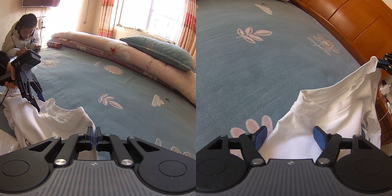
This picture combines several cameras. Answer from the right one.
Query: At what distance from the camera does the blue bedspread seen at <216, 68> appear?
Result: ~16.3cm
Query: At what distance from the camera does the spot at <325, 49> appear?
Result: ~47.6cm
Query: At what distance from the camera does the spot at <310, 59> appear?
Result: ~34.3cm
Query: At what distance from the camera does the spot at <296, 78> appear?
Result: ~25.6cm
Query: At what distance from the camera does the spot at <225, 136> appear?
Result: ~8.1cm
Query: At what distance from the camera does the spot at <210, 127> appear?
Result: ~11.8cm
